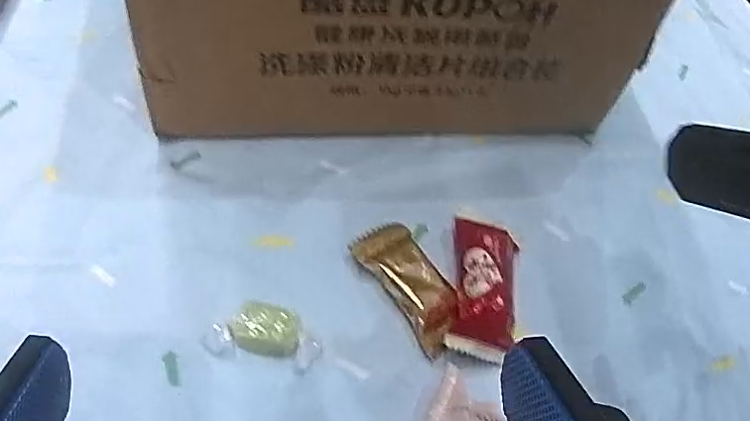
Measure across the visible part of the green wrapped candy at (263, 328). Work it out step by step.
Actual span: about 2.9 cm
Opposite edges: (231, 321), (302, 338)
Span in pixels = sqrt((302 - 231)^2 + (338 - 321)^2) = 73 px
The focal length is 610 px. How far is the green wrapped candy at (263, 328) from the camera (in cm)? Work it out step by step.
Depth = focal length * actual span / span in pixels = 610 * 2.9 / 73 = 24.2 cm
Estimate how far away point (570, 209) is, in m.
0.275
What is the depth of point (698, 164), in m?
0.117
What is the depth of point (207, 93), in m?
0.264
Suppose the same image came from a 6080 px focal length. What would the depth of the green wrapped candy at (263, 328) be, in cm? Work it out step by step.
Depth = focal length * actual span / span in pixels = 6080 * 2.9 / 73 = 241.5 cm
